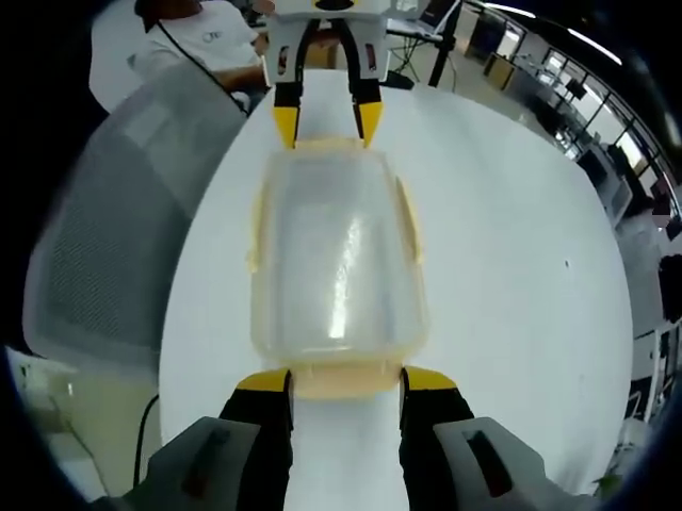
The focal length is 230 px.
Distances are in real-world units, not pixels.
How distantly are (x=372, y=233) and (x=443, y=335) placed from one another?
0.128m

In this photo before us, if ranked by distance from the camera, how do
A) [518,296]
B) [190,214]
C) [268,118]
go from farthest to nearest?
[268,118]
[190,214]
[518,296]

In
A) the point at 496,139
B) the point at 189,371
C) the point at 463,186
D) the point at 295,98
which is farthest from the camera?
the point at 496,139

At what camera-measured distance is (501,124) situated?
0.421 meters

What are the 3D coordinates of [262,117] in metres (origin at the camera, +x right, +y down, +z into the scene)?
(-0.146, -0.258, 0.322)

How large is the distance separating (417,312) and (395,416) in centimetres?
10.6

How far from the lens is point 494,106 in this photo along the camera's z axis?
195.7 centimetres

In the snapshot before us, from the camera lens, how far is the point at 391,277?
195mm

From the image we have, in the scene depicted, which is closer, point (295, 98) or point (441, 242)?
point (295, 98)

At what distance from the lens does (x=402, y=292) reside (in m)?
0.191

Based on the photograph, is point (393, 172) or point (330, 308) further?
point (393, 172)

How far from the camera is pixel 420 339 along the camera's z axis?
0.646 ft

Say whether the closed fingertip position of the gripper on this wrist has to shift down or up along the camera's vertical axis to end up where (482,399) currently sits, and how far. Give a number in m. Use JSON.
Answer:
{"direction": "down", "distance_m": 0.098}

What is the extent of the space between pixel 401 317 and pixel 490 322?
0.423ft

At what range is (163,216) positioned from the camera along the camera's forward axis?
0.218m

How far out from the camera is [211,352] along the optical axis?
0.607 feet

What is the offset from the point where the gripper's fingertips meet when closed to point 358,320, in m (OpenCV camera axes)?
(0.000, -0.008, 0.050)

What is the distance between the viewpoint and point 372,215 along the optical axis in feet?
0.721

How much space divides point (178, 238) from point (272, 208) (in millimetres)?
153

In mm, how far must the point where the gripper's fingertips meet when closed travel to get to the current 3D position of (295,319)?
70

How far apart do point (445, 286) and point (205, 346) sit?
263mm

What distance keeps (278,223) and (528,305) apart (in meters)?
0.328

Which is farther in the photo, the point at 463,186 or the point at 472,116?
the point at 472,116

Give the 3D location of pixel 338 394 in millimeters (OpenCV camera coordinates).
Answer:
(-4, 75, 113)

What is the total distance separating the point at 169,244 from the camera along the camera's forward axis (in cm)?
23.0

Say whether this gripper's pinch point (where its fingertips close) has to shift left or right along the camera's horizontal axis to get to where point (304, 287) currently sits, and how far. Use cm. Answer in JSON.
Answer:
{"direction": "left", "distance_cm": 4.5}

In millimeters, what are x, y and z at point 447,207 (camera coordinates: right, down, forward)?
(135, -73, 271)
